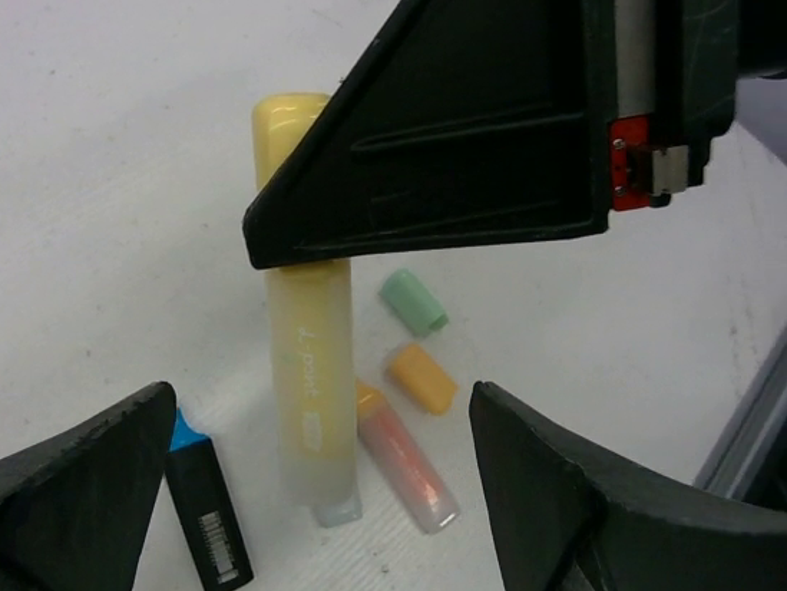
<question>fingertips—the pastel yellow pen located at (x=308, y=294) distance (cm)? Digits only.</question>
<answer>2.6</answer>
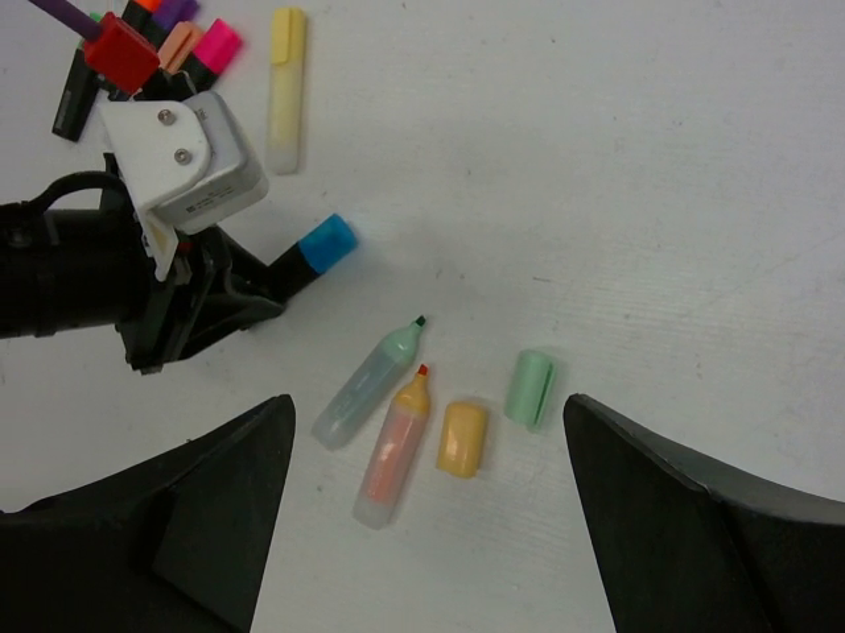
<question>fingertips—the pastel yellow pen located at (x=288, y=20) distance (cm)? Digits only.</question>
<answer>32.3</answer>
